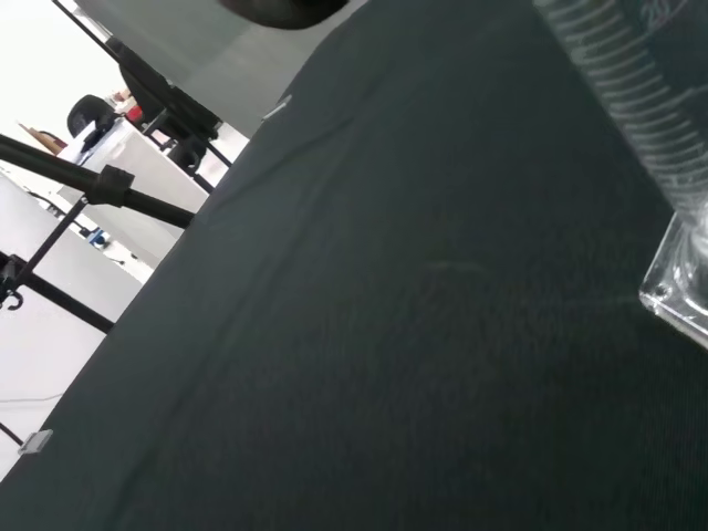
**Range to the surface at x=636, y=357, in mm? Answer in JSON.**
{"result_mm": 174}

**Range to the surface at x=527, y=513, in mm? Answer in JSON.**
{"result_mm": 165}

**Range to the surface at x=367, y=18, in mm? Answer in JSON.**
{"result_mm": 750}

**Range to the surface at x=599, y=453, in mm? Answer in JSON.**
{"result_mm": 162}

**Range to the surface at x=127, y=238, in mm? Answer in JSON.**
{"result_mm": 2829}

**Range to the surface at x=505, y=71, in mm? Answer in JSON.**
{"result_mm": 365}

